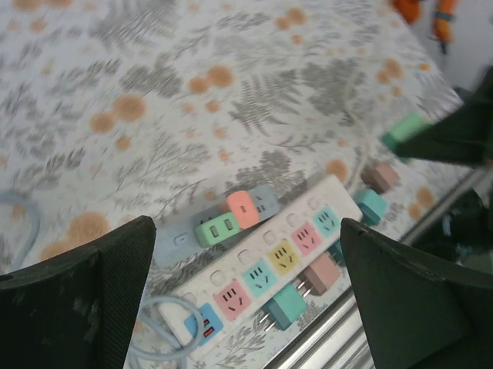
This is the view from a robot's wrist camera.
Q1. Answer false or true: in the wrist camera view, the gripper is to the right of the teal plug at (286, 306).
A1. false

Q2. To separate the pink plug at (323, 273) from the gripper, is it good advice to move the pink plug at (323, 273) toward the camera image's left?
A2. no

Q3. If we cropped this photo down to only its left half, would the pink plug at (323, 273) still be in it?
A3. no

